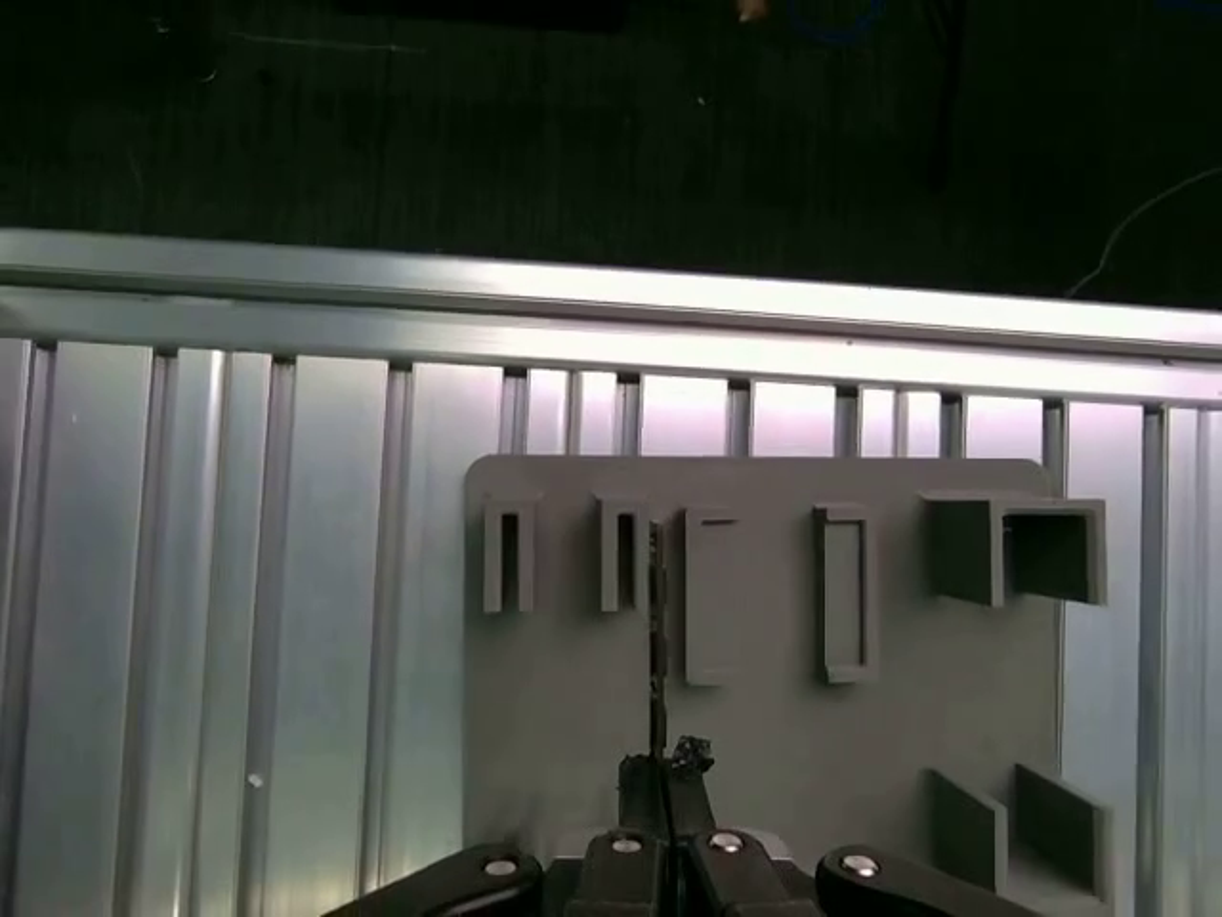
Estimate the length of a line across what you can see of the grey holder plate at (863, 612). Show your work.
Real span ≈ 20.9 cm
Edge pixels: (467, 683), (1059, 687)
Span in pixels = √((1059 − 467)² + (687 − 683)²) = 592 px
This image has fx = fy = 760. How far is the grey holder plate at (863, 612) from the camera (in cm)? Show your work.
Distance from the camera = focal length × real span ÷ span in pixels = 760 × 20.9 ÷ 592 = 26.8 cm
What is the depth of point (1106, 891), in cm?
22.6
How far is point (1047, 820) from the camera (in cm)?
24.8
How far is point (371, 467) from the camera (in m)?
0.257
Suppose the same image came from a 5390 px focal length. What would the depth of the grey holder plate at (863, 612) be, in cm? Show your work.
Distance from the camera = focal length × real span ÷ span in pixels = 5390 × 20.9 ÷ 592 = 190.3 cm
